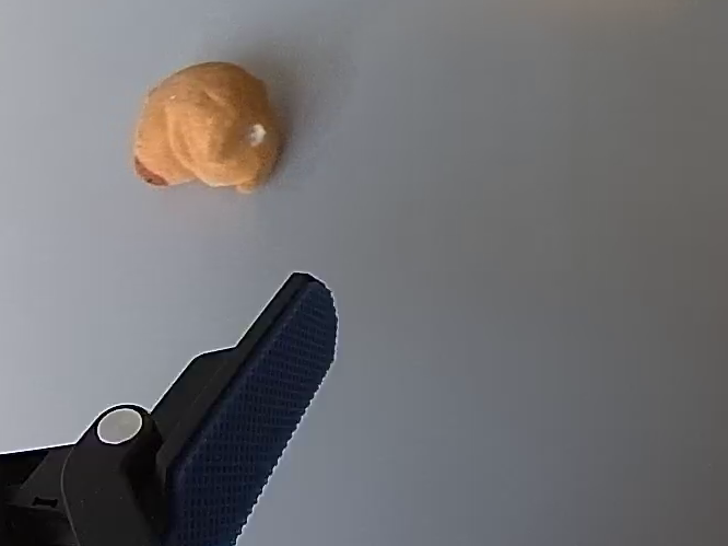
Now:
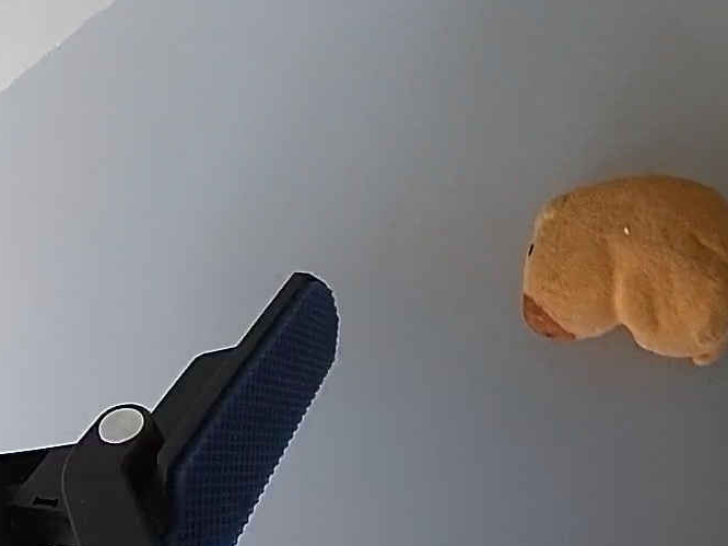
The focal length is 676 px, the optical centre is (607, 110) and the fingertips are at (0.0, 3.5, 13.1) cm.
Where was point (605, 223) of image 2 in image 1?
[164, 95]
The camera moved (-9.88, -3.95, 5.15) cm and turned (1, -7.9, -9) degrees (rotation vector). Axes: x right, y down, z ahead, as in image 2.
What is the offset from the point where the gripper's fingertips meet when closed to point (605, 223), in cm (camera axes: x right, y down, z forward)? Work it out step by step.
Same point in image 1: (164, 95)
Lens distortion: too large to triangulate
Depth ≈ 12.3 cm
Right of the camera = (x - centre x) × depth / focal length = (605 - 607) × 12.3 / 676 = 0.0 cm
Down from the camera = (y - centre y) × depth / focal length = (223 - 110) × 12.3 / 676 = 2.1 cm
From the fingertips = (right, down, depth) - fingertips = (0.0, 2.1, 12.3) - (0.0, 3.5, 13.1) = (0.0, -1.4, -0.8) cm
Between the fingers? maybe
